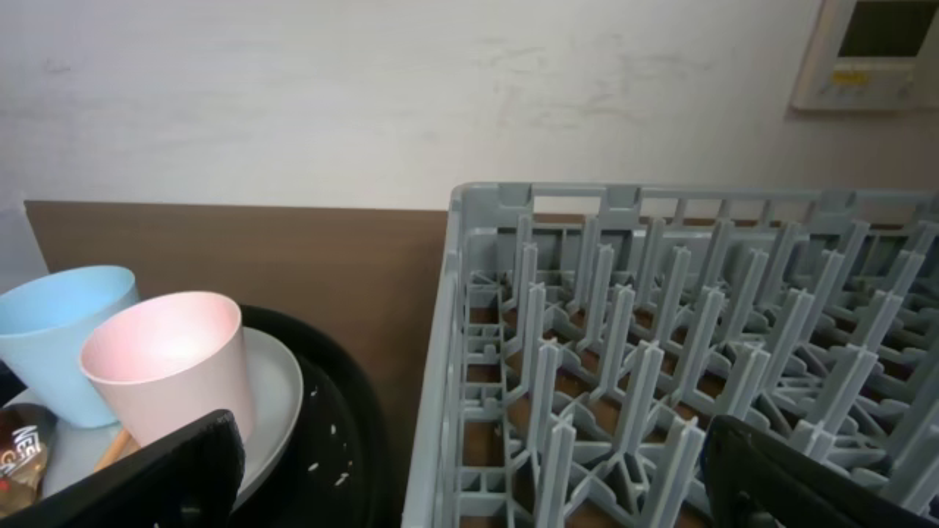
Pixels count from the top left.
Looking from the gripper camera, is the small light-blue cup @ (53, 310) or the pale plate @ (275, 379) the one farther from the fingertips?
=> small light-blue cup
So, is the pink cup @ (162, 361) currently left of my fingers? (yes/no)
=> Yes
